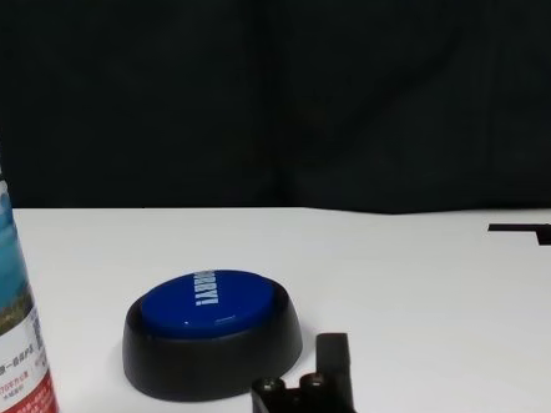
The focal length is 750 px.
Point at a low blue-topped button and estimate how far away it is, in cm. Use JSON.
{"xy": [203, 305], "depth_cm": 35.0}
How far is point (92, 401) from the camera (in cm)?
34.9
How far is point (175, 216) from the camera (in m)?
0.609
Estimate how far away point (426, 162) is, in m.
0.555
